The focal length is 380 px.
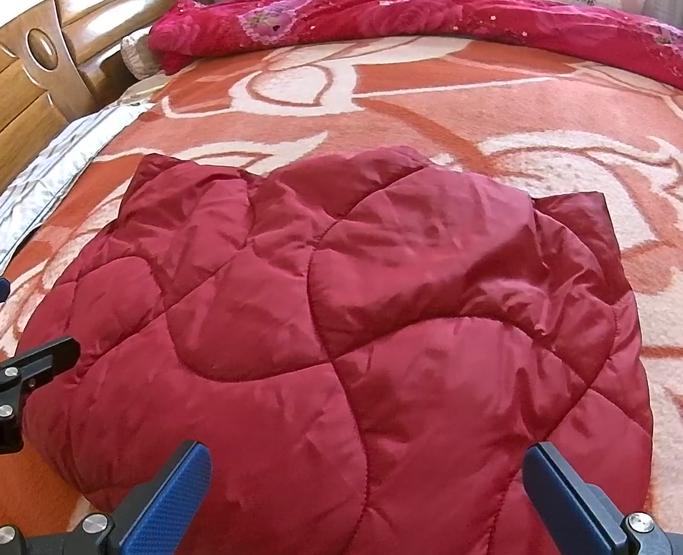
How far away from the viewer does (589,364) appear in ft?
0.545

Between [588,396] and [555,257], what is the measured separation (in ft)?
0.311

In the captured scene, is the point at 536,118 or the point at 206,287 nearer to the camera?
the point at 206,287

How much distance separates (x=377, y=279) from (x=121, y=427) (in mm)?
168

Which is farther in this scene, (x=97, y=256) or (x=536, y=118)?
(x=536, y=118)

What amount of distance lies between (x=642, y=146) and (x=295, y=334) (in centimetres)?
57.2

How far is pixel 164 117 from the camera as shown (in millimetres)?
754

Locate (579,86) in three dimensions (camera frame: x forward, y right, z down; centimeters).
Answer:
(54.5, 43.6, -38.7)

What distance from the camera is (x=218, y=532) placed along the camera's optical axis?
0.449 ft

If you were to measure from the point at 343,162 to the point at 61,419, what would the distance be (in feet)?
0.887

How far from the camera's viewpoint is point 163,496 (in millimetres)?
77

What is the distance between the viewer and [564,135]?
0.435 m

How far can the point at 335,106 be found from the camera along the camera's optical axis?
1.905 feet

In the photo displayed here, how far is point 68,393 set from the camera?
7.89 inches

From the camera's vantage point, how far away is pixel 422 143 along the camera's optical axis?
0.462m

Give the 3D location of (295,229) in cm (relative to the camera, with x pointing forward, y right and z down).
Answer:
(23.9, -3.0, -3.1)

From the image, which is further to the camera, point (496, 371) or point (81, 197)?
point (81, 197)
